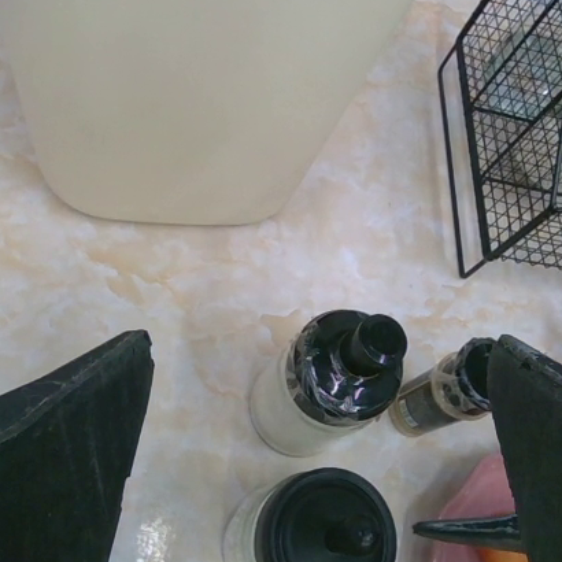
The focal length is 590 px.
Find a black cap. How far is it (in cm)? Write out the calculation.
Position in the image: (326, 532)
Opposite edges: (255, 535), (395, 535)
Apparent size = 395 − 255 = 140 px
Real size ≈ 6.4 cm
Depth = focal length × real size ÷ apparent size = 590 × 6.4 ÷ 140 = 27.0 cm
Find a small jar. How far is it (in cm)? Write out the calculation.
Position in the image: (443, 399)
Opposite edges: (434, 367), (468, 420)
Apparent size = √((468 − 434)² + (420 − 367)²) = 63 px
Real size ≈ 3.5 cm
Depth = focal length × real size ÷ apparent size = 590 × 3.5 ÷ 63 = 32.8 cm
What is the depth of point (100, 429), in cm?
11.6
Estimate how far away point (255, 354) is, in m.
0.40
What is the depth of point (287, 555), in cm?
24.9
